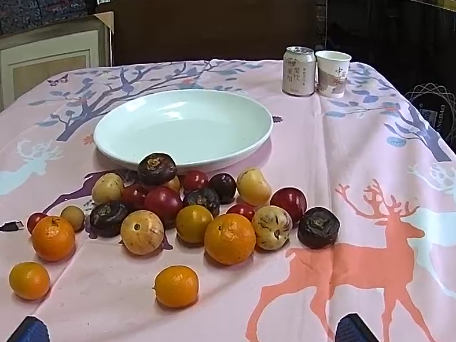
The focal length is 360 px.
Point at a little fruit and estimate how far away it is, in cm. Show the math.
Position in the image: (141, 229)
Edge pixels: (137, 210), (147, 253)
Size in pixels = √((147 - 137)² + (253 - 210)²) = 44 px
Physical size ≈ 4.3 cm
Distance from the camera = focal length · physical size / size in pixels = 360 · 4.3 / 44 = 35.2 cm
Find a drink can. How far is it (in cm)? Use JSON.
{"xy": [299, 78], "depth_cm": 62.7}
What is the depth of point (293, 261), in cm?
32.7
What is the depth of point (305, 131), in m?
0.531
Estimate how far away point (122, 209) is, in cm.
37.6
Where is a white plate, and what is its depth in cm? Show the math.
Position in the image: (209, 130)
Edge pixels: (95, 129), (271, 129)
Size in pixels = 271 - 95 = 176 px
Physical size ≈ 25.5 cm
Distance from the camera = focal length · physical size / size in pixels = 360 · 25.5 / 176 = 52.2 cm
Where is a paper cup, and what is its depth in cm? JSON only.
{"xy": [331, 62], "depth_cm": 59.8}
